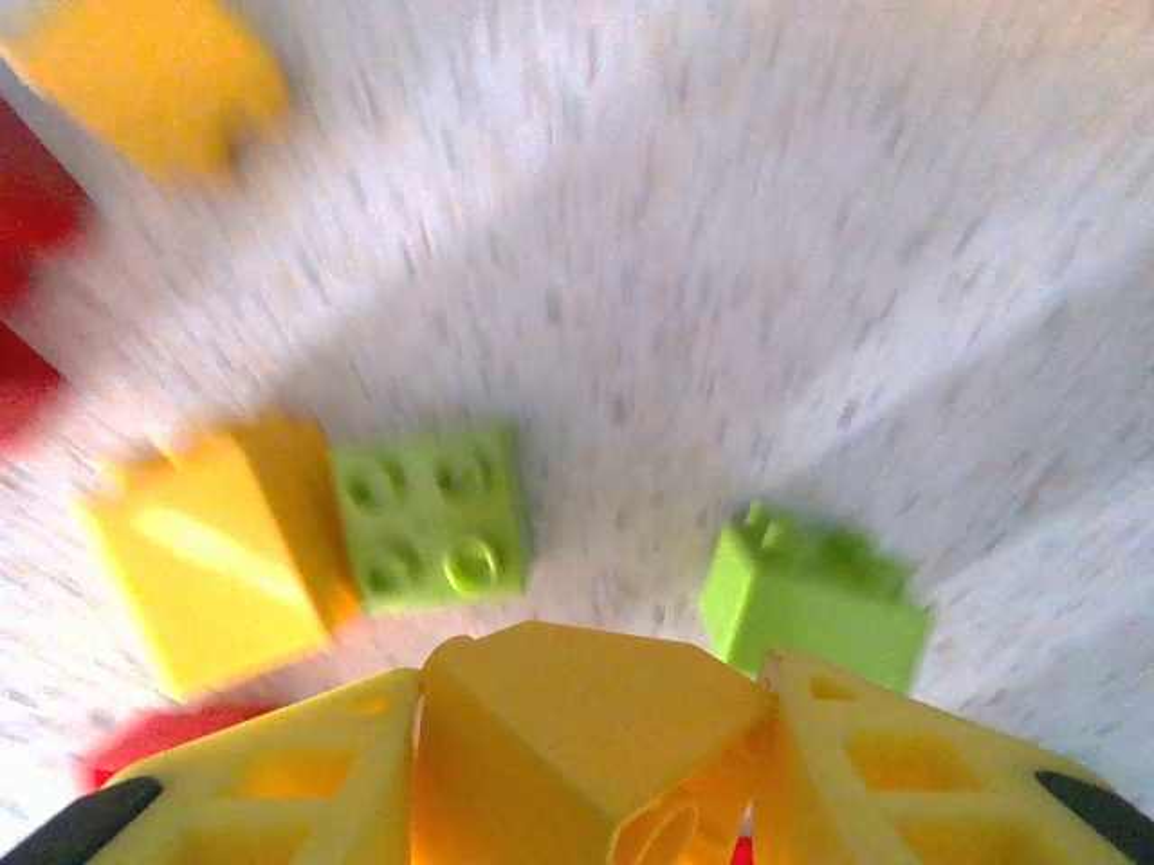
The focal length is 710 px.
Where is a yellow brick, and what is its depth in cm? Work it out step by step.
Pixel: (219, 545)
Opposite edges: (192, 449), (277, 661)
Span in pixels = sqrt((277 - 192)^2 + (661 - 449)^2) = 228 px
Actual span: about 3.9 cm
Depth = focal length * actual span / span in pixels = 710 * 3.9 / 228 = 12.1 cm
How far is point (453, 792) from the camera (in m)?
0.08
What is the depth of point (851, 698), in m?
0.08
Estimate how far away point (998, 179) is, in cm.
13.4
